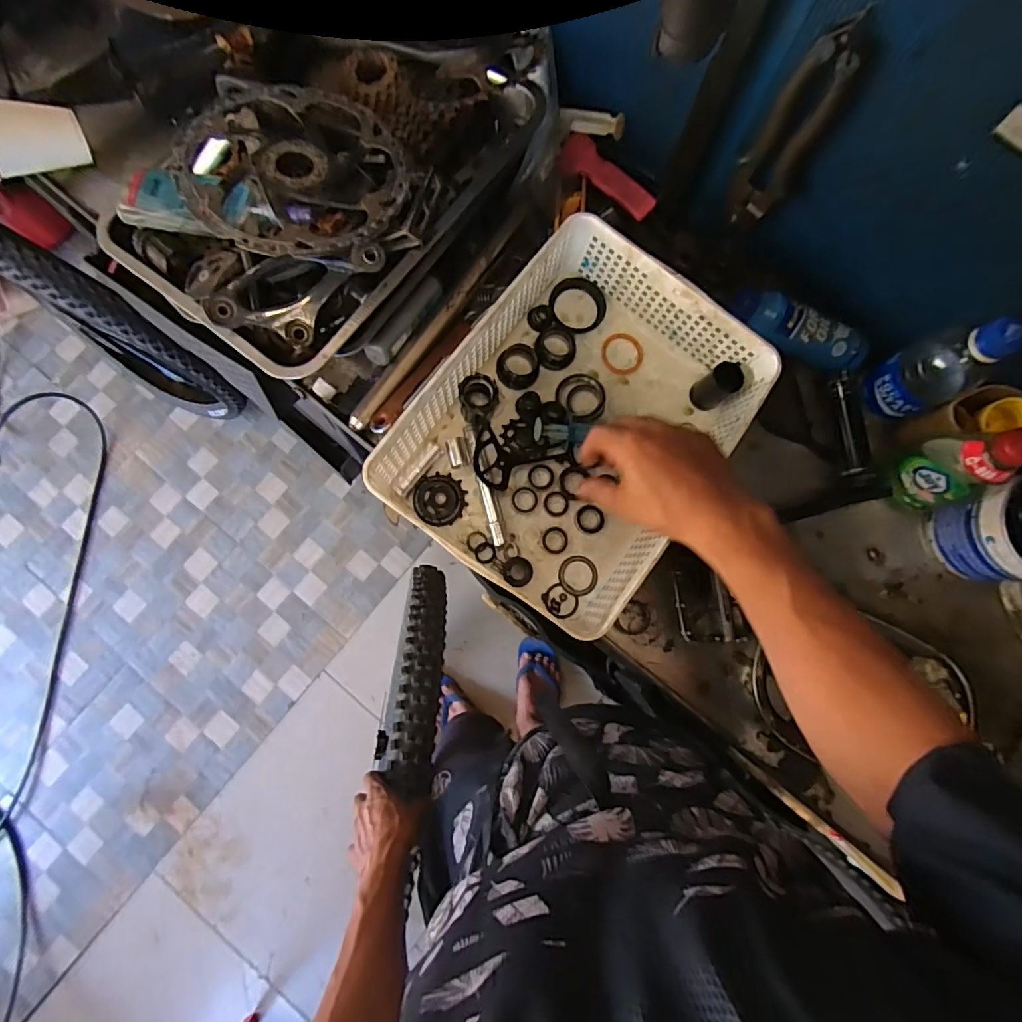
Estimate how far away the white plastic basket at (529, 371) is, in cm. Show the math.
Edge pixels: (685, 279), (469, 570)
True span ≈ 34.9 cm
Span in the image = √((685 - 469)² + (570 - 279)²) = 362 px
Focal length ≈ 520 px
Distance from the camera = focal length · true span / span in the image = 520 · 34.9 / 362 = 50.1 cm
